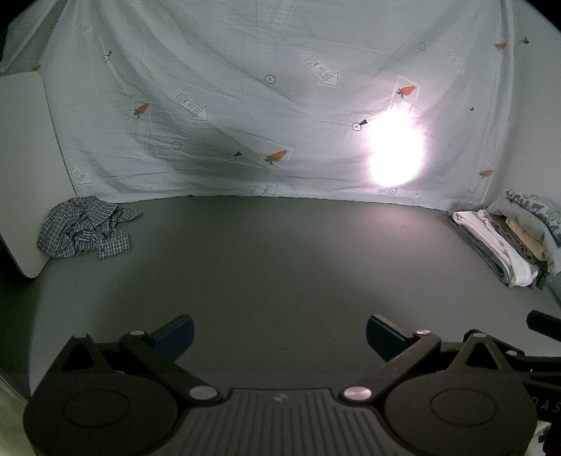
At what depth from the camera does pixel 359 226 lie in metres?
0.753

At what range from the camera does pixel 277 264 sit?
1.947 ft

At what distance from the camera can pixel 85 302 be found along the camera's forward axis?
459 millimetres

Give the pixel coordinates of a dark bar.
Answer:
(543, 324)

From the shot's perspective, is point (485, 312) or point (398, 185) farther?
point (398, 185)

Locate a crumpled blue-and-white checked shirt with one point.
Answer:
[88, 232]

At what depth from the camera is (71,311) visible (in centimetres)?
43.4

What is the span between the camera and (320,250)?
2.109 feet

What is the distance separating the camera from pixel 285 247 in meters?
0.647

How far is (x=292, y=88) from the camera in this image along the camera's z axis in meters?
0.694

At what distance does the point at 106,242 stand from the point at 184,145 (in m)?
0.392

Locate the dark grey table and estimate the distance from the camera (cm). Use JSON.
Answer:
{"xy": [281, 267], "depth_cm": 58.8}

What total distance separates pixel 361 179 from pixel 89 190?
99.7cm

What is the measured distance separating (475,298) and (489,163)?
2.202ft

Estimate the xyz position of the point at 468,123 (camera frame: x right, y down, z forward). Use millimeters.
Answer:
(699, -472, 718)

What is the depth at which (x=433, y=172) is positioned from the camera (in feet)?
2.761

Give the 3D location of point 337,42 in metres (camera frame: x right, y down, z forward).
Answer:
(0.173, -0.628, 0.604)

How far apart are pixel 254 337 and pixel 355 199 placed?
0.649 metres

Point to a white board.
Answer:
[25, 168]

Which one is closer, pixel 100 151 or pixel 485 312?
pixel 485 312

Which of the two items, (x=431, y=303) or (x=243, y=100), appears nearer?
(x=431, y=303)
